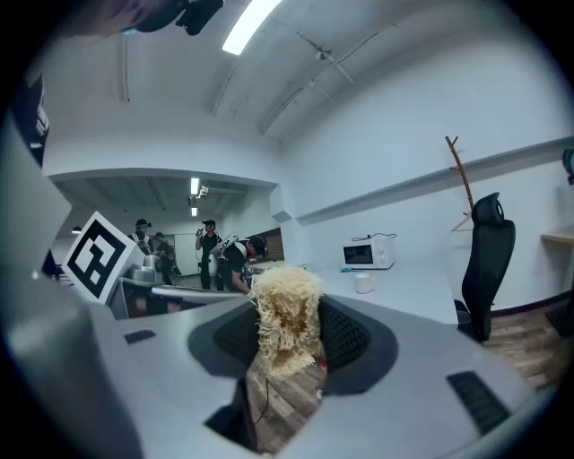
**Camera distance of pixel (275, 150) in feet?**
7.6 feet

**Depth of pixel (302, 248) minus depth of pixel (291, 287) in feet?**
6.8 feet

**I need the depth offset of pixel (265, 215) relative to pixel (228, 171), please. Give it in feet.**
4.6 feet

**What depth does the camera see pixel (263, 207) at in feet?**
10.4 feet

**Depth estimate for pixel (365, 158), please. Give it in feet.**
4.2 feet

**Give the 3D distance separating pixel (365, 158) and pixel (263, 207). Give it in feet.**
7.9 feet

